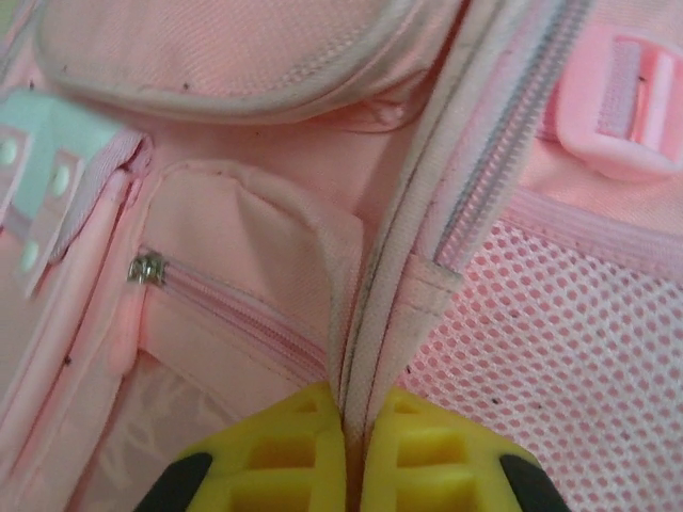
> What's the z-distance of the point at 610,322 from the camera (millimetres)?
92 millimetres
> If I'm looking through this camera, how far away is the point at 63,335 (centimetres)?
15.9 centimetres
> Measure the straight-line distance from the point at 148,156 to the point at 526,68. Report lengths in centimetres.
13.8 centimetres
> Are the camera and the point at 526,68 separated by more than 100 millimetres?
No
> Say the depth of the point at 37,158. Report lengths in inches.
7.0 inches
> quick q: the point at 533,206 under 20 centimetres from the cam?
Yes
